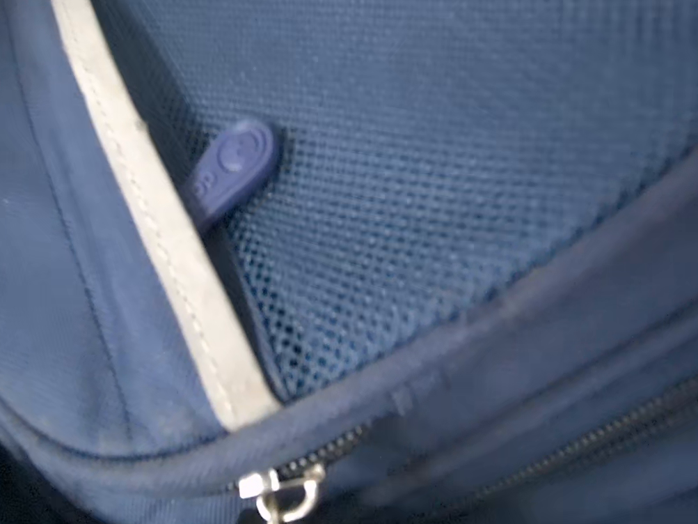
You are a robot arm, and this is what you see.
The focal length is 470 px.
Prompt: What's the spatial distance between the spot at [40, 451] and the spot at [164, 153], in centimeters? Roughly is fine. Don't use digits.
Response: six centimetres

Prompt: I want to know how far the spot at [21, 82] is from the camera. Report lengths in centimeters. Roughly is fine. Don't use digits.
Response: ten centimetres

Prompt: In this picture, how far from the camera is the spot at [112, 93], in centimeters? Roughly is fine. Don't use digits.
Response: nine centimetres

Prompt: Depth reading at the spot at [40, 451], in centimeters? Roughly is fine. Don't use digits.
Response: nine centimetres

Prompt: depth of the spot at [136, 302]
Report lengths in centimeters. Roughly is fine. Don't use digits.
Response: eight centimetres

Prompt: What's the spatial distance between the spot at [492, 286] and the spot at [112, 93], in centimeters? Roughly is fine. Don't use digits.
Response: eight centimetres

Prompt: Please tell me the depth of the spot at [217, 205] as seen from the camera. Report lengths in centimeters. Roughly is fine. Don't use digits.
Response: eight centimetres

